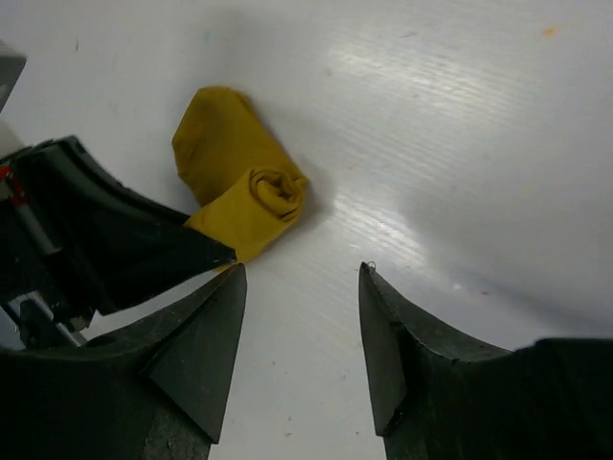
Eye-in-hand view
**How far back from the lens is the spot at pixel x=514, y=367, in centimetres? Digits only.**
3.8

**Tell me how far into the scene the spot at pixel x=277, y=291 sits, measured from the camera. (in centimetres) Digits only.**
26.2

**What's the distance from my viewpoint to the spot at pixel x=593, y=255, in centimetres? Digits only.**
16.0

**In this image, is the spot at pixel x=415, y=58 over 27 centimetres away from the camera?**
no

